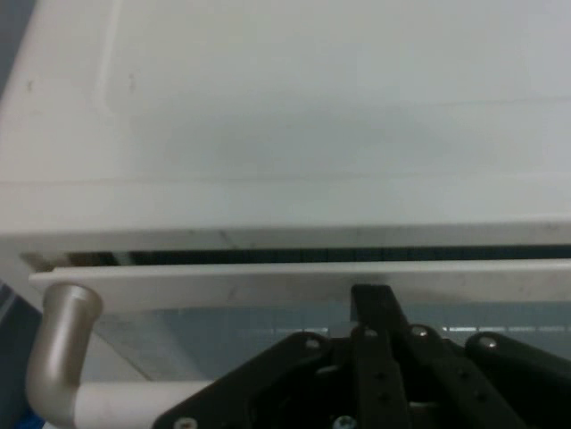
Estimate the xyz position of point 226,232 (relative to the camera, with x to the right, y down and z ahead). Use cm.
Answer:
(-2.2, 0.7, 19.9)

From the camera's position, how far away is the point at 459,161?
0.675 feet

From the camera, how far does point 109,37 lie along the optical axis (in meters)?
0.247

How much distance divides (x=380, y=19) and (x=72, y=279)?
0.170 metres

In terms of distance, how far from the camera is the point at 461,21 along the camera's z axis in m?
0.240

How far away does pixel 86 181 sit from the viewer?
21.0 centimetres

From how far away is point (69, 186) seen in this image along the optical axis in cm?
20.9

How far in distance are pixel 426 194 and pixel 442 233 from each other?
0.051 ft

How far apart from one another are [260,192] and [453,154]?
0.247 ft

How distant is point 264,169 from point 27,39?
0.132m

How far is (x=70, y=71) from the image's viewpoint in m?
0.238

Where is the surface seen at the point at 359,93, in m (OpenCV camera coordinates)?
(0.030, -0.050, 0.224)

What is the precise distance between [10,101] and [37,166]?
3.9 centimetres

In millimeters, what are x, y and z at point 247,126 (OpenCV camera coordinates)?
(-16, -36, 219)

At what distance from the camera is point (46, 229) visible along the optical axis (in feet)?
0.657

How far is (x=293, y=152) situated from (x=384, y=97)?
4.6cm

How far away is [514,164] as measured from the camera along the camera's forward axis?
20.4 centimetres

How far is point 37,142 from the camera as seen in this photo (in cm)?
22.0
